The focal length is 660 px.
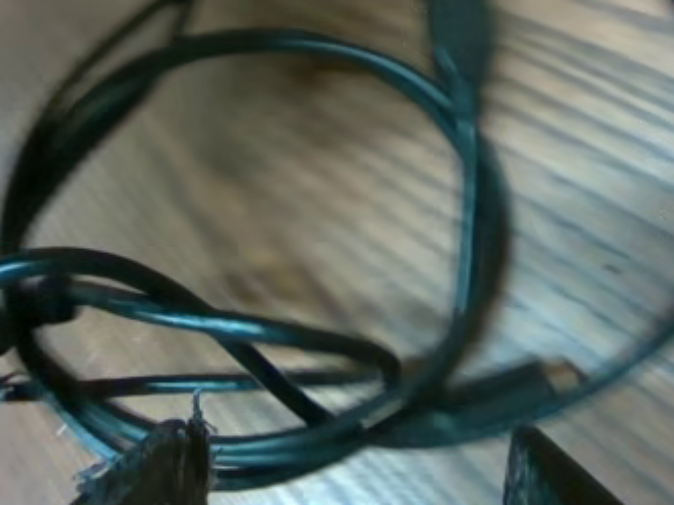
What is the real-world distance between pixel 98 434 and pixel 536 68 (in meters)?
0.128

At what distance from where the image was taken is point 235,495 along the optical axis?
0.610 ft

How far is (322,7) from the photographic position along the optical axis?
0.185 meters

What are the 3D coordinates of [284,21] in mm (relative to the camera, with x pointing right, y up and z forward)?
(-15, 68, 191)

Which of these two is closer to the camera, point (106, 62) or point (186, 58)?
point (186, 58)

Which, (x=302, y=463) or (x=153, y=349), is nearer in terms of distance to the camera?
(x=302, y=463)

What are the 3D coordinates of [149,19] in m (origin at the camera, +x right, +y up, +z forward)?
(-0.062, 0.077, 0.216)

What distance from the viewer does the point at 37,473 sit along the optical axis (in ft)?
0.729

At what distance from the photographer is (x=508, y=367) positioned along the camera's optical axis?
0.154 meters

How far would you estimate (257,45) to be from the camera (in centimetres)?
18.7

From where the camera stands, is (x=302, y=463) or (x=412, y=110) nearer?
(x=302, y=463)

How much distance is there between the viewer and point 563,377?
148 millimetres

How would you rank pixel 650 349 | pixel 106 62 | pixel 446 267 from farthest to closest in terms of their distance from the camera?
1. pixel 106 62
2. pixel 446 267
3. pixel 650 349

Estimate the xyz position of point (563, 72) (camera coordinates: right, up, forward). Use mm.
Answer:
(54, 43, 153)

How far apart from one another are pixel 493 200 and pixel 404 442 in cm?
6.2

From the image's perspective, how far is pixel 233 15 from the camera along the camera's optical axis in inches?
7.88

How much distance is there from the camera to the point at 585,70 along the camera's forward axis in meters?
0.151

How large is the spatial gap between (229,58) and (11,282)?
0.352 feet

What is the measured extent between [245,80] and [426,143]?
0.204 ft

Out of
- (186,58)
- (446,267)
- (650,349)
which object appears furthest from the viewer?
(186,58)

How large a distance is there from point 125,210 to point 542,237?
131 millimetres

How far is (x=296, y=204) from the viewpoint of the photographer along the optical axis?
0.606ft

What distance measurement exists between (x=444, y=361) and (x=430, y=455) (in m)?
0.024
